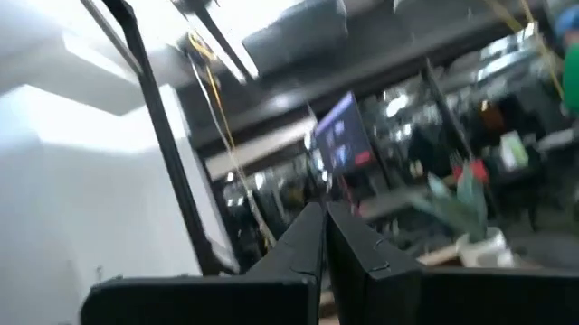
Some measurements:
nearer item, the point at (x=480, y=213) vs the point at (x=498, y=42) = point at (x=480, y=213)
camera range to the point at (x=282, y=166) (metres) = 3.9
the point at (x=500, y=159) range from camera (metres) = 2.2
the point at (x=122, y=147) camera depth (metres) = 3.2
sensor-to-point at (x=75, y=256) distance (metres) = 2.4
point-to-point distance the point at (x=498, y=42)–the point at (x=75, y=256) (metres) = 5.0
